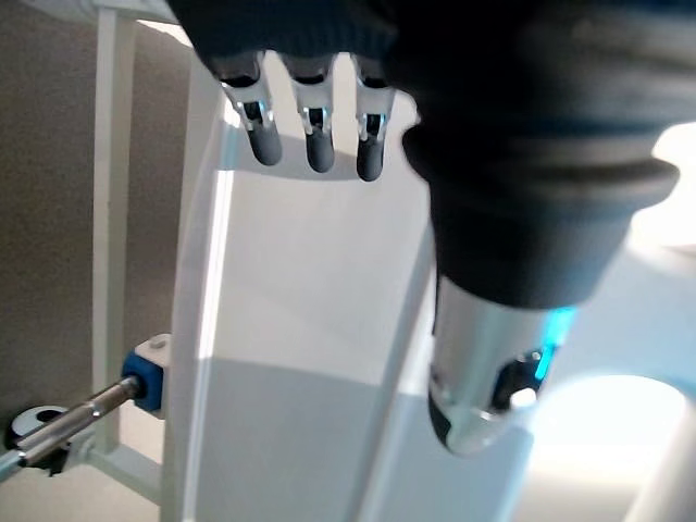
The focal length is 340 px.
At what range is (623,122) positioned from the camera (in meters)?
0.046

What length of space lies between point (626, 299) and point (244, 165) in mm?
188

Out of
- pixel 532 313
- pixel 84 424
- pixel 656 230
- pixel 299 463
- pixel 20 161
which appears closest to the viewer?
pixel 532 313

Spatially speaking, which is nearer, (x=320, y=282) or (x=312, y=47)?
(x=312, y=47)

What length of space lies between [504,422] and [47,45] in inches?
25.97

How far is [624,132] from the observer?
47 millimetres

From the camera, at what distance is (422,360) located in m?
0.157

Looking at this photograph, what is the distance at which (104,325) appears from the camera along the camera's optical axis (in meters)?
0.500

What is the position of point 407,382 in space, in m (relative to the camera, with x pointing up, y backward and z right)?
(-0.049, -0.161, 0.024)

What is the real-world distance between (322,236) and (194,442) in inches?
6.66

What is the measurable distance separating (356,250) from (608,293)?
11.0cm

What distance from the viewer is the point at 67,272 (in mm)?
562

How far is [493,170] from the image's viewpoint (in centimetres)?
5.2

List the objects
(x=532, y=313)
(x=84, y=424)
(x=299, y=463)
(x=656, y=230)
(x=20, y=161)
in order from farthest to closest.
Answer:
(x=20, y=161) > (x=84, y=424) > (x=299, y=463) > (x=656, y=230) > (x=532, y=313)

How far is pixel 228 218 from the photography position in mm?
187

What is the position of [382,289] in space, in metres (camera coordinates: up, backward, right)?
(-0.005, -0.161, 0.012)

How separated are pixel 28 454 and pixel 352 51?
0.324m

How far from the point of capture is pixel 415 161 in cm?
6.3

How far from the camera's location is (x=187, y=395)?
227mm

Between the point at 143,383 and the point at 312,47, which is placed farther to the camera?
the point at 143,383

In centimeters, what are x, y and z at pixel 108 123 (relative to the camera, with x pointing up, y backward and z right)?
(18.9, -41.2, -30.1)

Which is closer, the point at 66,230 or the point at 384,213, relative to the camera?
the point at 384,213

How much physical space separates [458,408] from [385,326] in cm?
8.5
